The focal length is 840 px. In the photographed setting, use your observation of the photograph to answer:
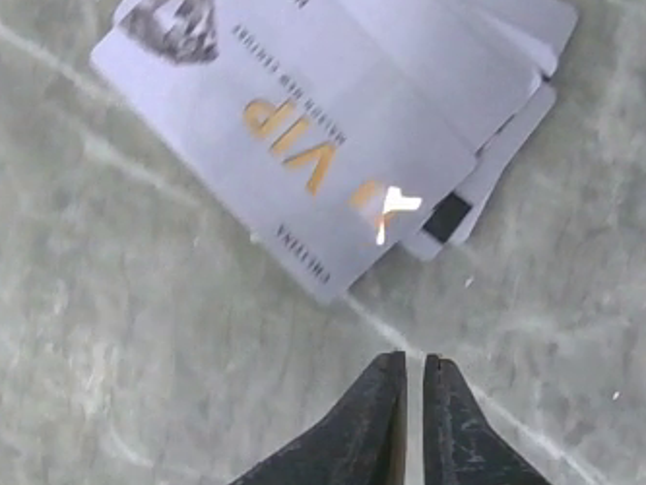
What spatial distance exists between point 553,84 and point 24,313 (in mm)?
155

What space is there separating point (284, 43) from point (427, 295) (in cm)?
7.4

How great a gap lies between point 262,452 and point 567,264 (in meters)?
0.10

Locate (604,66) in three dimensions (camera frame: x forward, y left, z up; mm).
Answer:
(211, -73, 46)

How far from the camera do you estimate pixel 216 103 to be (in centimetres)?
21.4

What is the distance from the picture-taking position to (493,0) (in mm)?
210

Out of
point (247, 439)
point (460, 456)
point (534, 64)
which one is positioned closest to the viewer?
point (460, 456)

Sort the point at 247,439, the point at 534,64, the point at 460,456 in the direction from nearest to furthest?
the point at 460,456, the point at 534,64, the point at 247,439

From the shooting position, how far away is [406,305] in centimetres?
22.4

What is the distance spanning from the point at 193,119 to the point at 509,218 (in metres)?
0.08

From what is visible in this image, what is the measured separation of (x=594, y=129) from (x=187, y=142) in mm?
104

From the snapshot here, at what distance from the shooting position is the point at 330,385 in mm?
228

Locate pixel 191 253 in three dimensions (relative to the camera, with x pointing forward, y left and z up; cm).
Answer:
(23.2, 3.4, -0.3)

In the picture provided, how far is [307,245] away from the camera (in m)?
0.21

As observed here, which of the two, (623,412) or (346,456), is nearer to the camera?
(346,456)

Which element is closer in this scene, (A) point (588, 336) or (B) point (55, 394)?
(A) point (588, 336)

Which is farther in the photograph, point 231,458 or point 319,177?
point 231,458

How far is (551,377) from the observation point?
0.22 metres

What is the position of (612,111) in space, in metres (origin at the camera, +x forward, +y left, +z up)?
(0.211, -0.075, 0.034)

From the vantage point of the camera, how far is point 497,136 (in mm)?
206

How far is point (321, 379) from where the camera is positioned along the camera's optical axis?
0.750 feet

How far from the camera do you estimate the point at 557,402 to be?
0.22 metres

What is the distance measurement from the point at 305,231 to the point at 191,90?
45 millimetres
